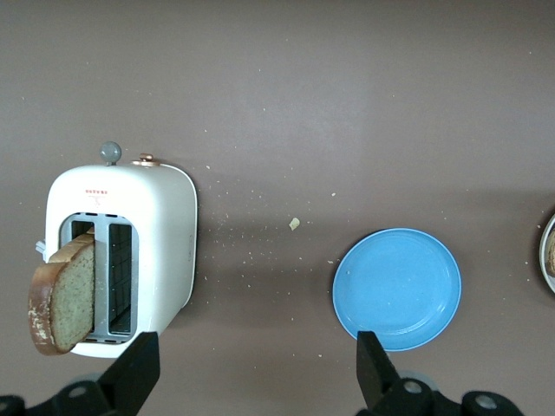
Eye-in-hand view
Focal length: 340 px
1. Find the distance between the blue plate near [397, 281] and the camera. (Unit: centimeters) No need to be exact. Spell it out.
fifty-three centimetres
2. In this wrist-cam shot, is the blue plate on the left or the right side of the fingers?
right
3. Based on the wrist camera, what up or down move of the end effector aligns it with the toaster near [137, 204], in centimeters? No need to be exact. Spell it out.
up five centimetres
4. How far back from the lens is the bread slice near [62, 285], in centimeters? No need to be exact. Spell it out.
thirty-two centimetres
5. Q: lateral offset of the bread slice near [62, 285] from the end effector's fingertips. (Unit: centimeters) No need to be exact. Spell it out.
left twenty centimetres
